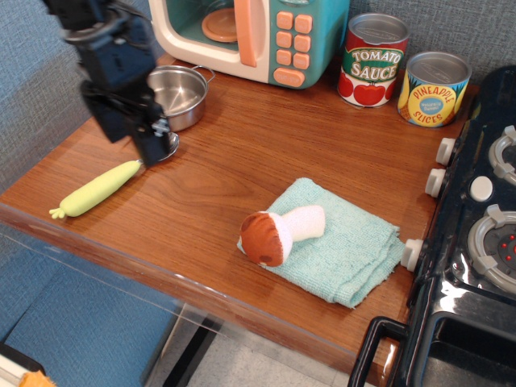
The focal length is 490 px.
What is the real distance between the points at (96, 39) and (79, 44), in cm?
1.2
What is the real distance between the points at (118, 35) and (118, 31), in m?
0.003
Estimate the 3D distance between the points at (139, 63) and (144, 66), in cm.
0.6
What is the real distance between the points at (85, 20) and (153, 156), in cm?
11.3
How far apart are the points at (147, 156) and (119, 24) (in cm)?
9.8
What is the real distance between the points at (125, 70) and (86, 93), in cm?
5.6
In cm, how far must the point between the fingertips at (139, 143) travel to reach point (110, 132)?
3.0
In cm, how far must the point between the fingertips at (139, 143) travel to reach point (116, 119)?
3.1
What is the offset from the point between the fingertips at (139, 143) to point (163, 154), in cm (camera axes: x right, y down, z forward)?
2.5, 1.1, -1.9
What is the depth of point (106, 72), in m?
0.356
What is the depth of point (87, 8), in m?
0.327
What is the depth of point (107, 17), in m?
0.347
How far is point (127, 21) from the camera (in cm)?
35.0
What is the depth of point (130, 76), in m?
0.371
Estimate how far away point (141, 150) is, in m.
0.381
